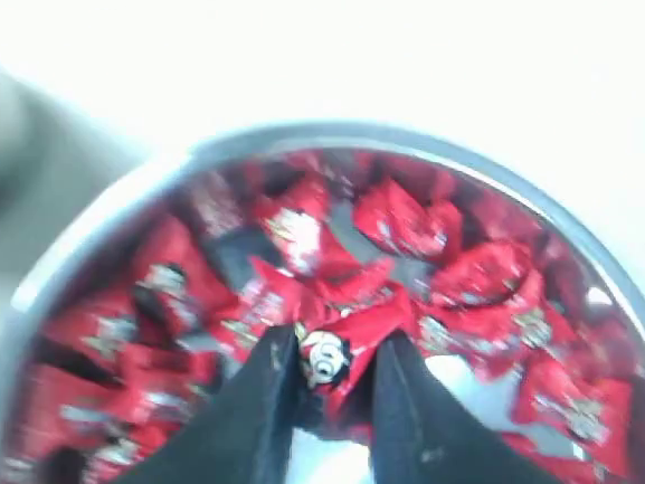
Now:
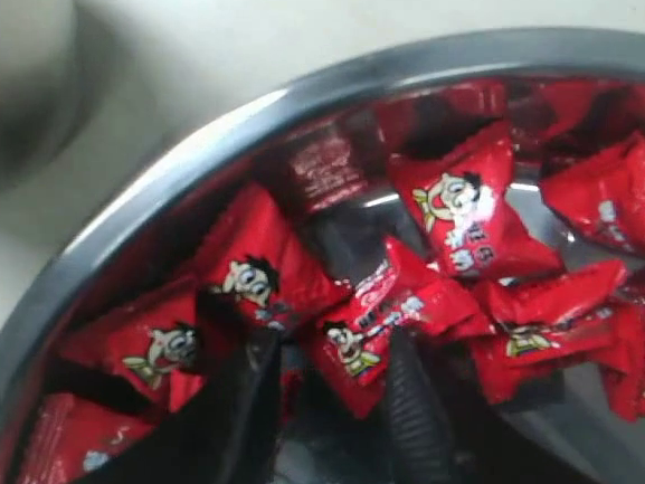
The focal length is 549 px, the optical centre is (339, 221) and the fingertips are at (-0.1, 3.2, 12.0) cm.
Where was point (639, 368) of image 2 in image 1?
[412, 326]
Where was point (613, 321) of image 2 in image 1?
[393, 297]
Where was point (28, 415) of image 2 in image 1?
[25, 378]
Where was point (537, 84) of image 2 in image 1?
[336, 151]
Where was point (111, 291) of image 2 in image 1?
[75, 290]
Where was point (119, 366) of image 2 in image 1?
[81, 344]
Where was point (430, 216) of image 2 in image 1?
[280, 238]
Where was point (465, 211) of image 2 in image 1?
[300, 234]
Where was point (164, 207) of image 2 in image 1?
[111, 228]
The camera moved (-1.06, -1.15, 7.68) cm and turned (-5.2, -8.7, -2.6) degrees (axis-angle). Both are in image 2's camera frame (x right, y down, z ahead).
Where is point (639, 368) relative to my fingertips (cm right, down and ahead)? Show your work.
Same point in image 1: (412, 326)
Lens distortion: small
Without the rotation = (412, 326) rotated by (5.2, 8.7, 2.6) degrees = (494, 283)
Disparity in x = 494 - 639 = -145 px
Pixels from centre = 494 - 339 = 155 px
Depth = (focal length * move right - pixels from centre * move ahead) / disparity = (549 * (-1.06) - 155 * 7.68) / (-145) = (-581.94 - 1190.4) / (-145) = -1772.34 / (-145) = 12.2 cm
Right of the camera = (x - centre x) * depth / focal length = (639 - 339) * 12.2 / 549 = 6.7 cm
Down from the camera = (y - centre y) * depth / focal length = (368 - 221) * 12.2 / 549 = 3.3 cm
Offset = (right, down, depth) - fingertips = (6.7, 3.3, 12.2) - (-0.1, 3.2, 12.0) = (6.8, 0.1, 0.2) cm
Between the fingers? no
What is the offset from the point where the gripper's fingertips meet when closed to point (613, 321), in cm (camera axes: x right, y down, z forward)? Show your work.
Same point in image 1: (393, 297)
Lens distortion: small
Without the rotation = (393, 297) rotated by (5.2, 8.7, 2.6) degrees = (476, 252)
Disparity in x = 476 - 613 = -137 px
Pixels from centre = 476 - 339 = 137 px
Depth = (focal length * move right - pixels from centre * move ahead) / disparity = (549 * (-1.06) - 137 * 7.68) / (-137) = (-581.94 - 1052.16) / (-137) = -1634.1 / (-137) = 11.9 cm
Right of the camera = (x - centre x) * depth / focal length = (613 - 339) * 11.9 / 549 = 5.9 cm
Down from the camera = (y - centre y) * depth / focal length = (321 - 221) * 11.9 / 549 = 2.2 cm
Offset = (right, down, depth) - fingertips = (5.9, 2.2, 11.9) - (-0.1, 3.2, 12.0) = (6.0, -1.0, -0.1) cm
Between the fingers? no
